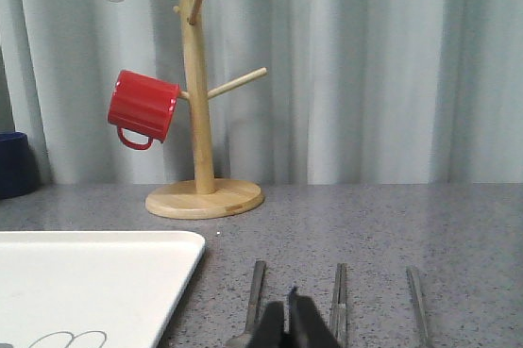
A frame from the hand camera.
Q1. If a printed copy of the photo were rotated by 180 degrees once, where would the tray near 79,305 be, right or left?
A1. right

Q2. To slide the tray near 79,305 to the nearest side edge of the photo, which way should it move, right or left?
A2. left

